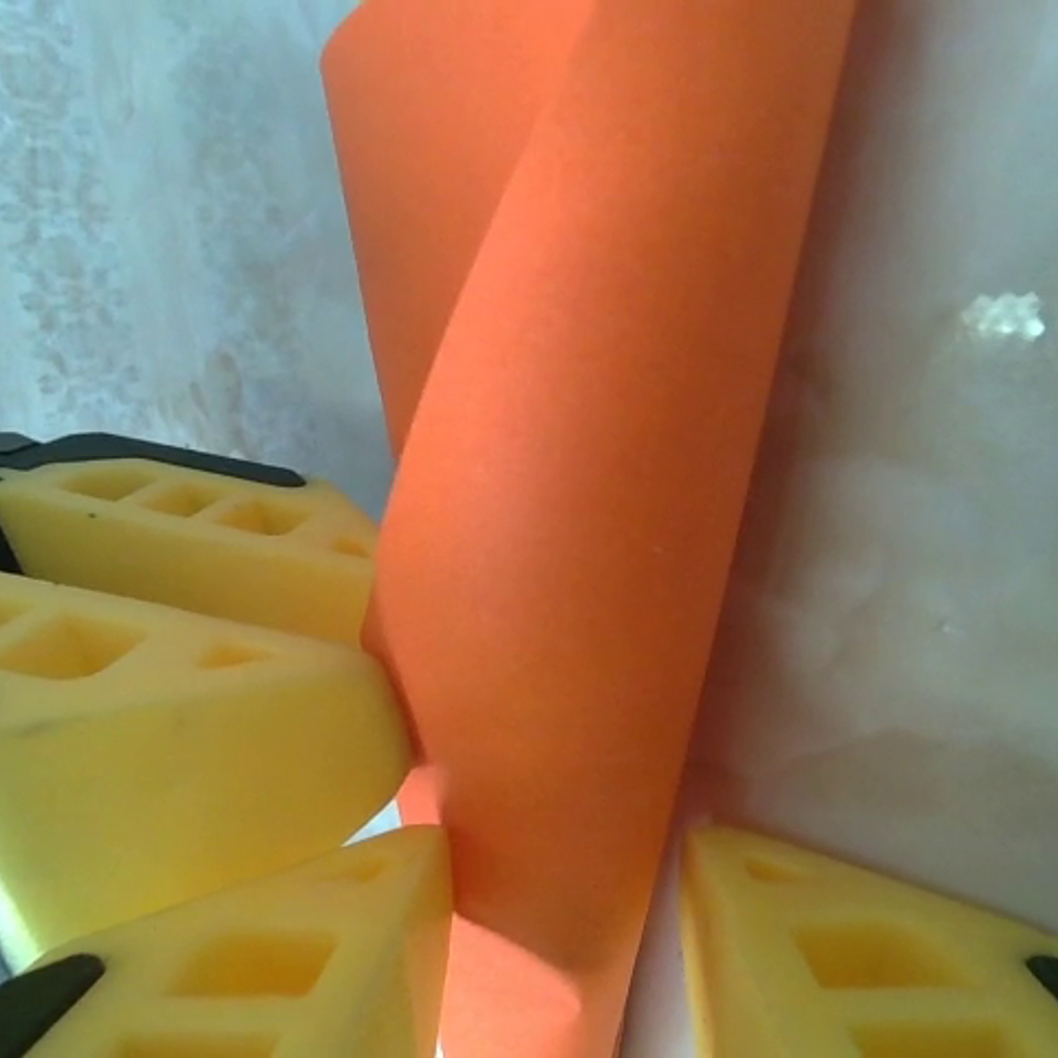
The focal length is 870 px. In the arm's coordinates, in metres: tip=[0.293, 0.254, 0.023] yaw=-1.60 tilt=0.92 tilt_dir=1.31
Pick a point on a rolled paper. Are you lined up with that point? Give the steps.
Rolled paper: pixel (585, 488)
Where the gripper would land if lowered straight down: (582, 858)
Error right in the image ≈ 0.008 m
Error up in the image ≈ 0.043 m
Image right, in the arm's axes = (cos(yaw), sin(yaw)) = (cos(-1.60), sin(-1.60)) = (-0.029, -1.000)
Image up, in the arm's axes = (-sin(yaw), cos(yaw)) = (1.000, -0.029)
Move = error right · image right + error up · image up = 0.008 · (-0.029, -1.000) + 0.043 · (1.000, -0.029) = (0.043, -0.009) m
Goal = tip + move = (0.293, 0.254) + (0.043, -0.009) = (0.336, 0.245) m
Distance to move = √(0.043² + (-0.009)²) = 0.044 m
Lined up (within 0.02 m)? 0.044 ≥ 0.02, so no
